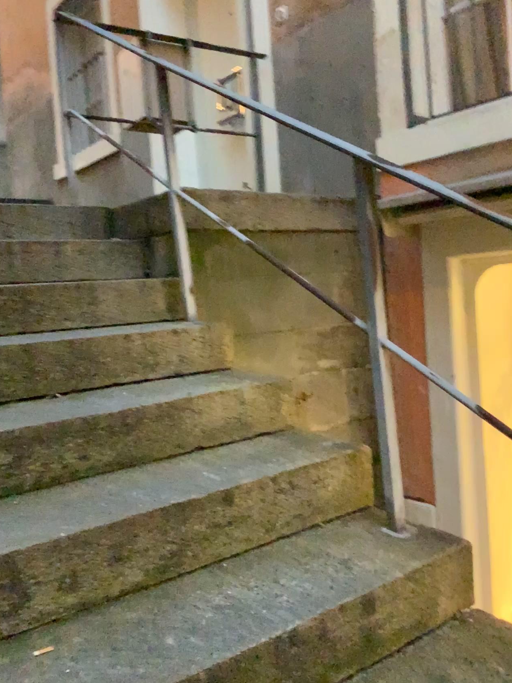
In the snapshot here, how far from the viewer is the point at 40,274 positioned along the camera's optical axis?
2304mm

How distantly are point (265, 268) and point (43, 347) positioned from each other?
110 cm

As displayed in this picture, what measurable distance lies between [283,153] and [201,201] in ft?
3.47

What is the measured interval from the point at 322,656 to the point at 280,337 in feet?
5.39

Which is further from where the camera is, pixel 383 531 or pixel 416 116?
pixel 416 116

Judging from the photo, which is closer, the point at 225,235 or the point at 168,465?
the point at 168,465

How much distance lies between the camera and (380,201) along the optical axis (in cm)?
279

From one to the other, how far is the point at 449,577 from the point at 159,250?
1621mm

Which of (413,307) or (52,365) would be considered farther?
(413,307)

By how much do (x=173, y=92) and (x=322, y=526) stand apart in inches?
120

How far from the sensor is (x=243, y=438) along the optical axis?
1931mm

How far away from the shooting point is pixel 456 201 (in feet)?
7.69

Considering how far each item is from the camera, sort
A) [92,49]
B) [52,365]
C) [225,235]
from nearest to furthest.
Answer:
[52,365] → [225,235] → [92,49]

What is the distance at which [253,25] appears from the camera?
11.8 feet

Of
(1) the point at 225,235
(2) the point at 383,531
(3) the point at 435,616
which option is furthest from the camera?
(1) the point at 225,235

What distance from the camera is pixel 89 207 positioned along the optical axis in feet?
9.43

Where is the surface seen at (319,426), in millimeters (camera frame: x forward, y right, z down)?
(2878, 283, 376)

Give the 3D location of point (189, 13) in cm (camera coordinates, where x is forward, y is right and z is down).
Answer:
(458, -48, -238)

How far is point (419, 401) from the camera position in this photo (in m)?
2.92

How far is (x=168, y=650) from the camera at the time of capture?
112 cm

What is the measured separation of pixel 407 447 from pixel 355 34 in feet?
6.47

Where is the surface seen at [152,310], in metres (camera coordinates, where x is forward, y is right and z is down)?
(2.41, -0.39, -0.12)

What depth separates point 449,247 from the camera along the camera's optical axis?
109 inches
